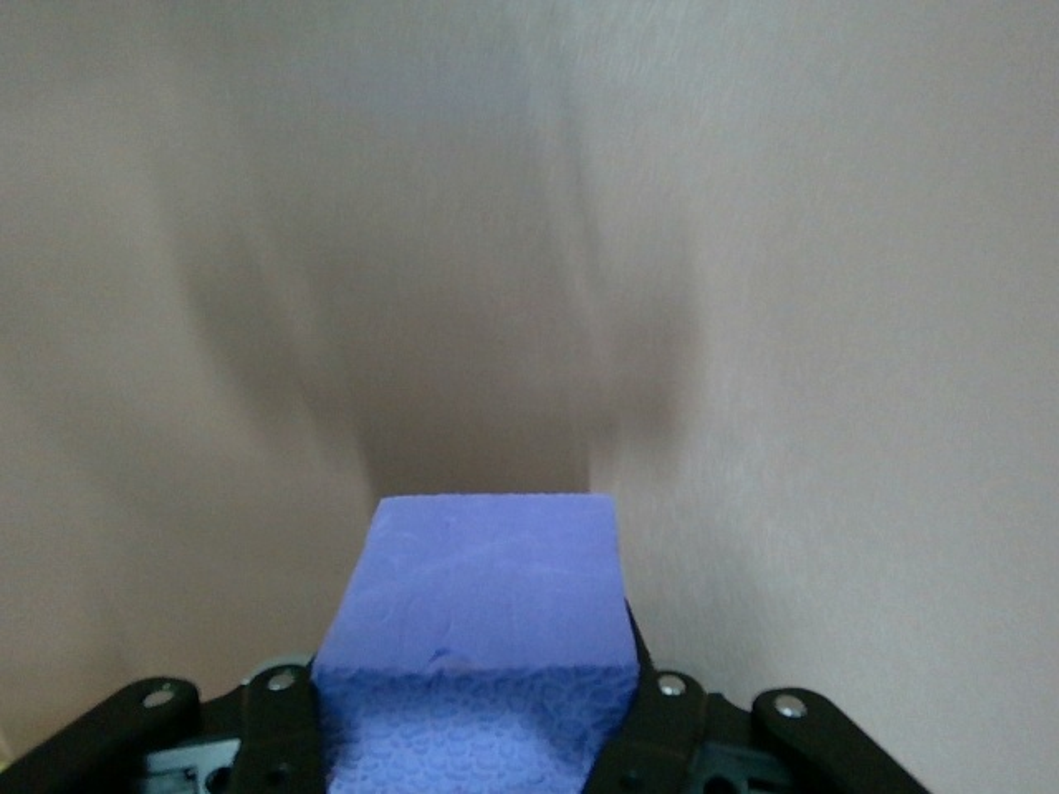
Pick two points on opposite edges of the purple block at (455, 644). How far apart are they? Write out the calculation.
Real size ≈ 5.7 cm
Opposite edges: (323, 644), (634, 644)
Apparent size = 634 − 323 = 311 px
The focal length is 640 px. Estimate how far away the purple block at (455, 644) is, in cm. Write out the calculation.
Depth = focal length × real size / apparent size = 640 × 5.7 / 311 = 11.7 cm
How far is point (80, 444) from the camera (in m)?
0.206
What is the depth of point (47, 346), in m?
0.199
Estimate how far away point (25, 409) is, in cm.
20.5
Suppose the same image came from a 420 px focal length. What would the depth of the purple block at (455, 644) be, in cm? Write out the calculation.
Depth = focal length × real size / apparent size = 420 × 5.7 / 311 = 7.7 cm
